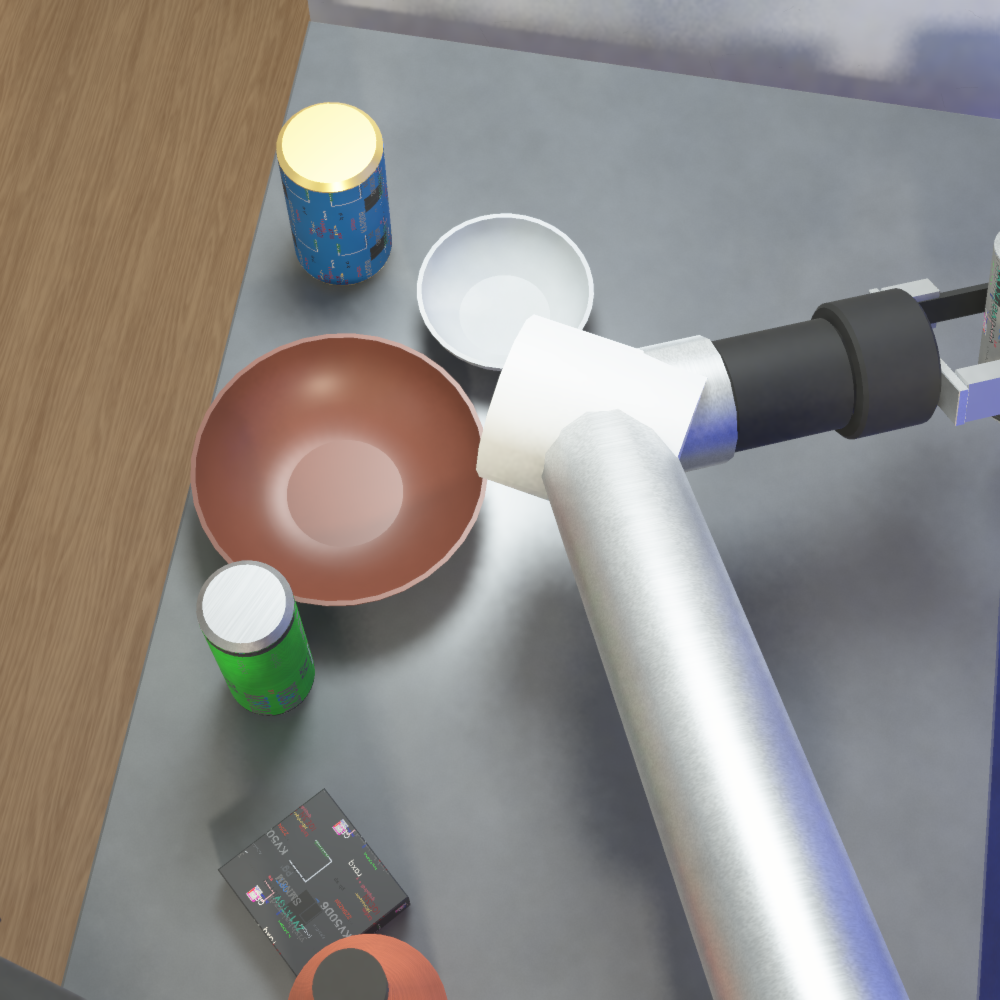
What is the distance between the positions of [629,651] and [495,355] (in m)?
0.39

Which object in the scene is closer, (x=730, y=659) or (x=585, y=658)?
(x=730, y=659)

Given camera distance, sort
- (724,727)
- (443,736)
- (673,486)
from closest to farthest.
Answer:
(724,727)
(673,486)
(443,736)

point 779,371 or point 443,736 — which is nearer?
point 779,371

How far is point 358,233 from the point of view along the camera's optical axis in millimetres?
1101

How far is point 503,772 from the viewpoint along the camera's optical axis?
1.03 m

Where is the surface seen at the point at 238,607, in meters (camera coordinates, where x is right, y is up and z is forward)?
(-0.141, -0.058, 0.929)

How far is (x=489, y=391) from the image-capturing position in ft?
3.71

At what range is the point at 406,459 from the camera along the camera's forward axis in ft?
3.63

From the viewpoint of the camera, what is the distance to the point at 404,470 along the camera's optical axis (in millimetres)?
1103

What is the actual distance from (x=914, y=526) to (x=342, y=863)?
418 millimetres

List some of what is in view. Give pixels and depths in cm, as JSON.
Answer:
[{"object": "can", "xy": [256, 637], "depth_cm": 92.3}]

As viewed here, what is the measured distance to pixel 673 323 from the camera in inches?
45.30

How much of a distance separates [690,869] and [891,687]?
15.21 inches

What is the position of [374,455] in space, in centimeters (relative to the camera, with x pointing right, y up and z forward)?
(-8.1, 2.9, 110.7)

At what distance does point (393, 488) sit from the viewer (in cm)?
109.8

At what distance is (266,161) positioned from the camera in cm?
218.9

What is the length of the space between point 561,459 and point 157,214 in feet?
4.55
